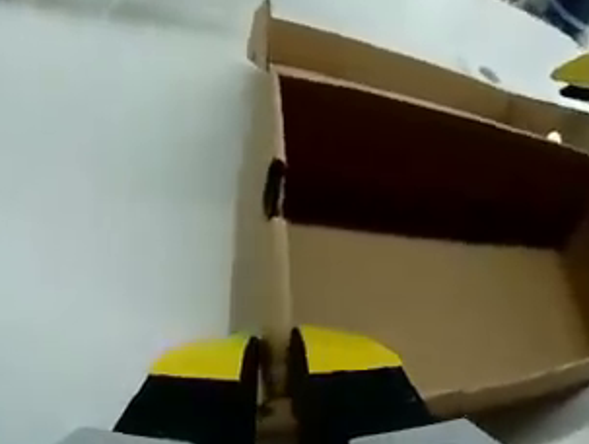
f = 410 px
- For point (238, 378) and point (496, 287), which is farther from the camera?
= point (496, 287)
- For point (490, 293) and point (35, 261), which is farther from the camera?
= point (490, 293)
- Not the pixel distance, the real one: how far is point (35, 261) from point (238, 378) (centimetres)? Leave out the unit.
= 16.0
